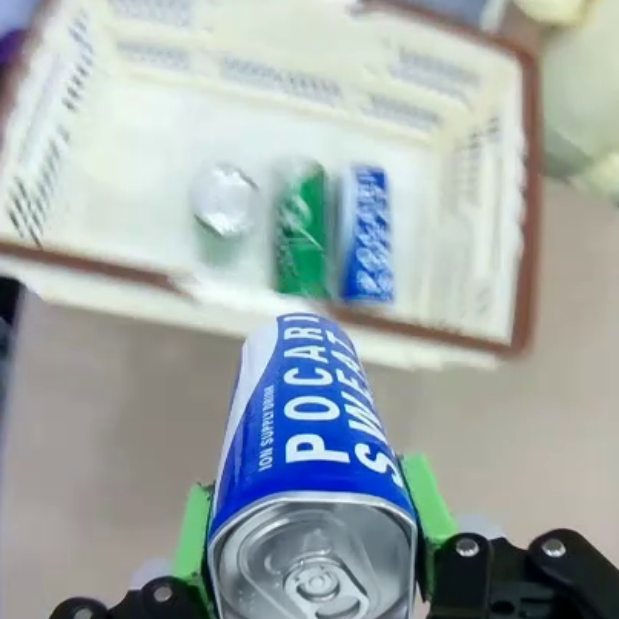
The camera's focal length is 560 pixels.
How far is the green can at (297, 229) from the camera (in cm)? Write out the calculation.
True span ≈ 5.0 cm
Edges: (277, 229), (329, 229)
Apparent span = 329 - 277 = 52 px
Depth = focal length * true span / apparent span = 560 * 5.0 / 52 = 53.8 cm
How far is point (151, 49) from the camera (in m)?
0.46
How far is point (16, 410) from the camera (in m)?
0.47
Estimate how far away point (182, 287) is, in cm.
33.5
